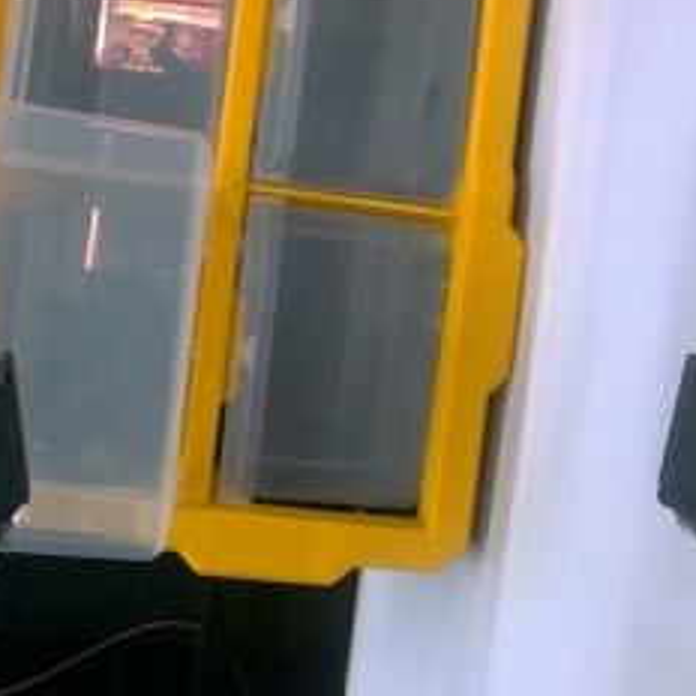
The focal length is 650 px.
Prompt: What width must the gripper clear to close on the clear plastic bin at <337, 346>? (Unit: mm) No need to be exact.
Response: Maybe 78 mm.

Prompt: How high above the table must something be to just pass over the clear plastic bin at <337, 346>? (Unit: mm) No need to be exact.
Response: It reaches 101 mm.

